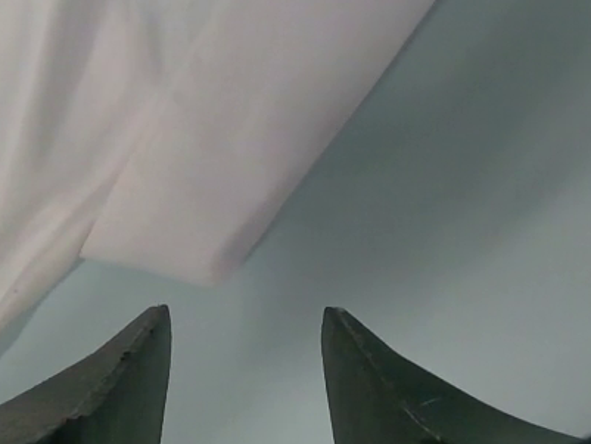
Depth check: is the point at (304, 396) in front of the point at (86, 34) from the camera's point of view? No
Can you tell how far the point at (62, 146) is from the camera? 17.7 cm
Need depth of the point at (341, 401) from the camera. 12.0 cm
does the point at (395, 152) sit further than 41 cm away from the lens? No
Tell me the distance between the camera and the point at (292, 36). 16.0 cm
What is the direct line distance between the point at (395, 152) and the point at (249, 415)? 10.9 cm
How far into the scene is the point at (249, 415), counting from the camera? 21.0 cm
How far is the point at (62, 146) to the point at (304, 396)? 11.8 cm
